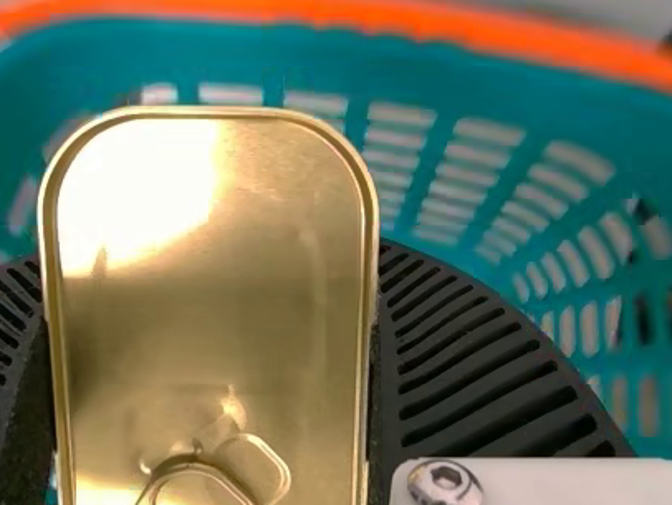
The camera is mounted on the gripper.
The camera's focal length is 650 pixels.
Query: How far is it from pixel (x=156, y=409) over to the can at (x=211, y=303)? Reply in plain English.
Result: Estimated: 2.0 cm.
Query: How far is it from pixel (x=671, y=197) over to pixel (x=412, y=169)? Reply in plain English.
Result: Estimated: 10.3 cm.
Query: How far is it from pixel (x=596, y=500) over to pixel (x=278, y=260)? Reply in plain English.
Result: Estimated: 5.6 cm.
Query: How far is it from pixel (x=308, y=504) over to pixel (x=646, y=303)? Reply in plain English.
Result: Estimated: 17.7 cm.
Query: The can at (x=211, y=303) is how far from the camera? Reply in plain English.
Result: Roughly 10.5 cm.
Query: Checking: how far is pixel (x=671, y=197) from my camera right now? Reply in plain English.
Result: Estimated at 22.4 cm.
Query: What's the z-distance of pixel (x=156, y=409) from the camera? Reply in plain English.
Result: 10.6 cm.
